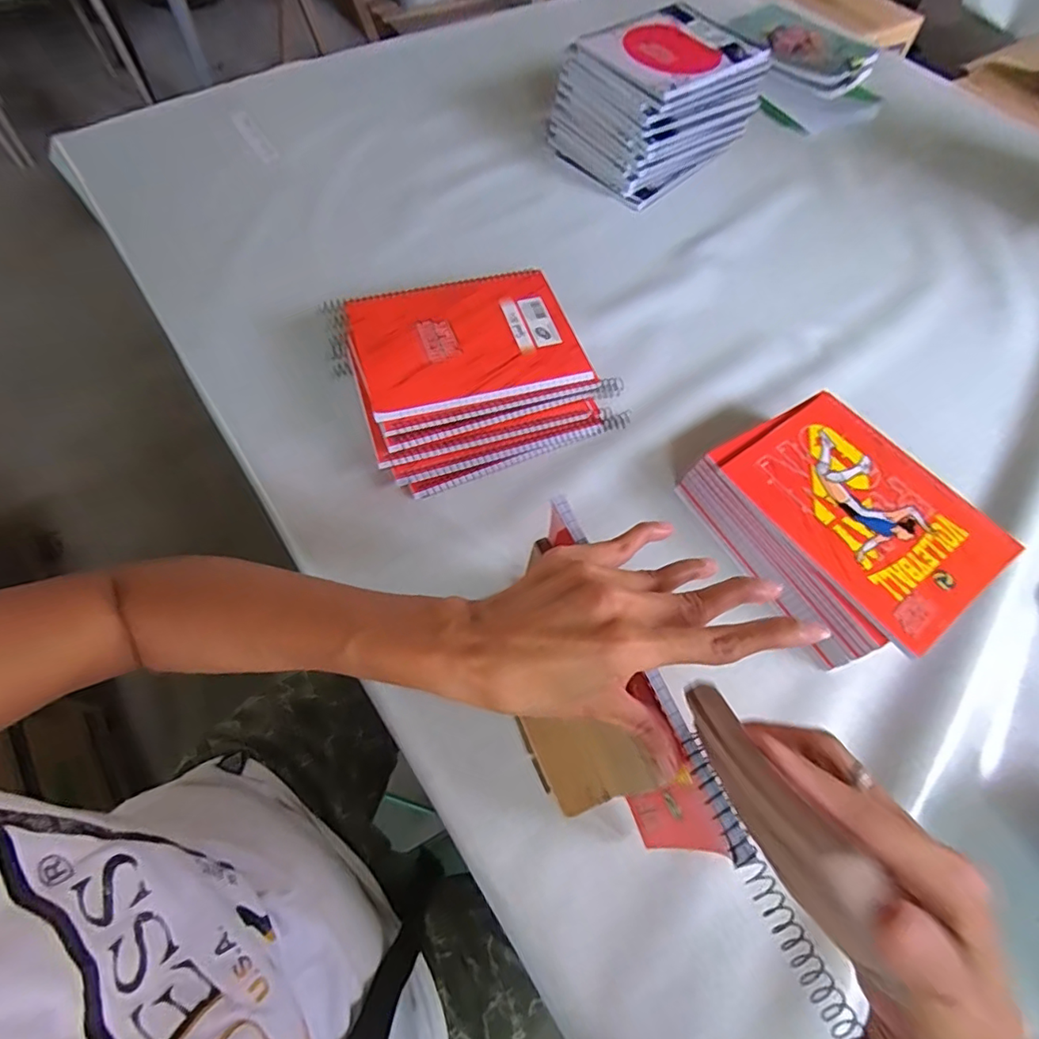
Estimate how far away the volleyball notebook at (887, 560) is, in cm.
45.0
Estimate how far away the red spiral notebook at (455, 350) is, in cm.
50.1
